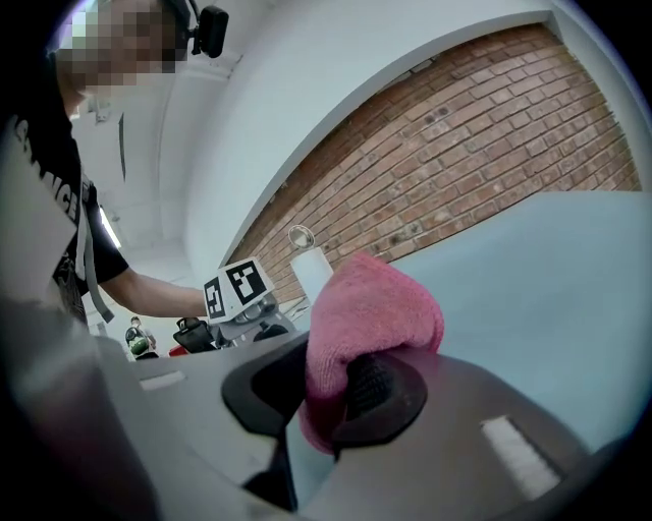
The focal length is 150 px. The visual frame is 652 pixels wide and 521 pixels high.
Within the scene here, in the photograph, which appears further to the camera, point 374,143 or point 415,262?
point 374,143

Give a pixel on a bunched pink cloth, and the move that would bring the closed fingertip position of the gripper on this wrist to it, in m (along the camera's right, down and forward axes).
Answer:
(372, 310), offset (0.031, -0.023, -0.026)

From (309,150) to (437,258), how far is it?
0.73 m

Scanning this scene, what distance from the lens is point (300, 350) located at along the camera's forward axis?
0.08 metres

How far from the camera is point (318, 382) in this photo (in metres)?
0.08

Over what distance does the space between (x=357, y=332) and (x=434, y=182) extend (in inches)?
25.49

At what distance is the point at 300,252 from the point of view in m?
0.96

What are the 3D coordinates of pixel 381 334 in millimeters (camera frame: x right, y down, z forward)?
(27, 40, 72)

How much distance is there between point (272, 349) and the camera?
0.07m

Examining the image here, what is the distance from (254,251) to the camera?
1287 millimetres

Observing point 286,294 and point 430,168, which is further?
point 286,294

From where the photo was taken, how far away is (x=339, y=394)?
78 mm

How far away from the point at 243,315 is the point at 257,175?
90.6cm

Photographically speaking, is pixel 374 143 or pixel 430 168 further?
pixel 374 143

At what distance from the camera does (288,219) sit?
94.4cm

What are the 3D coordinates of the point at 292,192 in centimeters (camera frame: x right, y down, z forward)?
(-21.2, -38.0, 87.0)

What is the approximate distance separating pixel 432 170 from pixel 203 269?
3.03 metres

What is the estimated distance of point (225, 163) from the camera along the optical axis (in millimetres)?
1003
